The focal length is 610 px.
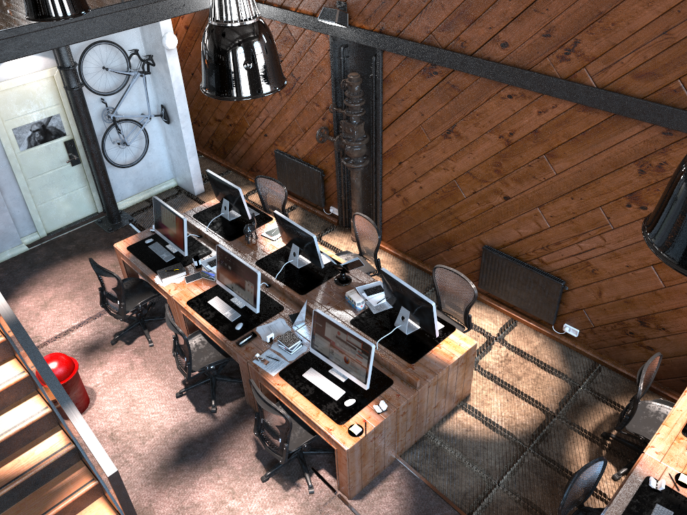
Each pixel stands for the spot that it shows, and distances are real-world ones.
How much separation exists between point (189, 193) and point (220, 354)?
426 cm

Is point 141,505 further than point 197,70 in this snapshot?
No

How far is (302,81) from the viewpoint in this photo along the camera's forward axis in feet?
26.4

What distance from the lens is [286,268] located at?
271 inches

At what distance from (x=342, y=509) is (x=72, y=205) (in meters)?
6.23

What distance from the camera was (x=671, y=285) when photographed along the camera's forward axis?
222 inches

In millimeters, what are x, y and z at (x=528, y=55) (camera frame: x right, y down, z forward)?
(1704, -1862, 5598)

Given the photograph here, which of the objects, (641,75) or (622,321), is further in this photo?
(622,321)

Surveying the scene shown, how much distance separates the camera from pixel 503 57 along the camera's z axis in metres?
5.79

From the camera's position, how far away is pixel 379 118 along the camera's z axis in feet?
23.9

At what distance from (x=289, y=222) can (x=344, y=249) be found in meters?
1.87

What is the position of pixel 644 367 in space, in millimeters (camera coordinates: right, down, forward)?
(2513, 922, 5084)

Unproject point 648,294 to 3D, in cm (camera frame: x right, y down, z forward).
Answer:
(292, 35, 583)

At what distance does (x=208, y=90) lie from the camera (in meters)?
3.04

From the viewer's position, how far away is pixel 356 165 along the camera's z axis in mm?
7700

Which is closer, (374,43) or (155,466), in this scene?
(155,466)

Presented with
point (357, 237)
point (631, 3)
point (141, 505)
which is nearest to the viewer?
point (631, 3)

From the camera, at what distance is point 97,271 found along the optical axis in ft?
21.4

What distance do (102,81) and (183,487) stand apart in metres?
5.70

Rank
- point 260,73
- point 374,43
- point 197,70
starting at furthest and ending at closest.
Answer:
point 197,70
point 374,43
point 260,73

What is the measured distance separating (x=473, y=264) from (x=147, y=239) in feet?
13.0

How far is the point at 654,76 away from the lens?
16.1ft

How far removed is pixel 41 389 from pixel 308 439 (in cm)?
222
